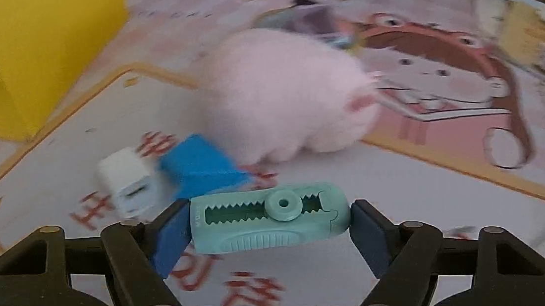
Which would a lidar pulse from the camera bounce back from later: the pink plush toy or the mint-green correction tape dispenser?
the pink plush toy
When handing tools across in bottom-to-top image order, which of the pink plush toy or the mint-green correction tape dispenser passes over last?
the pink plush toy
Which has less clearance from the photo's bottom edge, the pink plush toy or the mint-green correction tape dispenser?
the mint-green correction tape dispenser
